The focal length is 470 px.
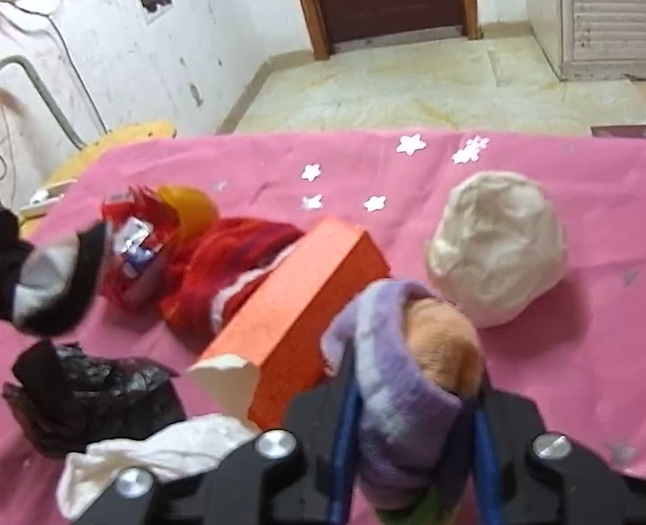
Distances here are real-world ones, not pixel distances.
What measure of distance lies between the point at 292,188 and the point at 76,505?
0.20 m

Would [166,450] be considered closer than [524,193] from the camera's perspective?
Yes

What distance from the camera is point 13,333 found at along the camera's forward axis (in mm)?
263

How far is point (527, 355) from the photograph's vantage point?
0.516 feet

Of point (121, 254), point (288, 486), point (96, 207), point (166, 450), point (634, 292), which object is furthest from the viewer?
point (96, 207)

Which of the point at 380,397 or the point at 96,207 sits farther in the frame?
the point at 96,207

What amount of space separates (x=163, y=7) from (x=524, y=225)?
184.3 cm

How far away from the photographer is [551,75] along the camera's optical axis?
5.583 feet

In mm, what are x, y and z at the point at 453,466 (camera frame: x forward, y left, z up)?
(91, -26, -44)

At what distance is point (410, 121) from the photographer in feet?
5.62

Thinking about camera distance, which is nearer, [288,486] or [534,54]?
[288,486]

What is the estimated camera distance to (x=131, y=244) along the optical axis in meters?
0.23

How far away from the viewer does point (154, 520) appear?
67 millimetres

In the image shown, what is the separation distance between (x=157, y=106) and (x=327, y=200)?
153.1cm

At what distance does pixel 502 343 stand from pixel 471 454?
84 mm

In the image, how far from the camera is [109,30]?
128.2 cm

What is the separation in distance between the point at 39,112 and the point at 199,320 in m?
1.16

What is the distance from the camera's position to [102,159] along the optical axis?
1.303 ft

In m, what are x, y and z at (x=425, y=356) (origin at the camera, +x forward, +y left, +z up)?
(0.090, -0.020, -0.019)

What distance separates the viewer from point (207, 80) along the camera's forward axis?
1.90m

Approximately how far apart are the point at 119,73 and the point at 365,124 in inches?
37.78

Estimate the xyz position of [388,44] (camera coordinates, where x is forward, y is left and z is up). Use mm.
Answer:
(2318, -320, 1177)

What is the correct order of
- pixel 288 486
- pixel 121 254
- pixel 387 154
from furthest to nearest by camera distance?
pixel 387 154, pixel 121 254, pixel 288 486
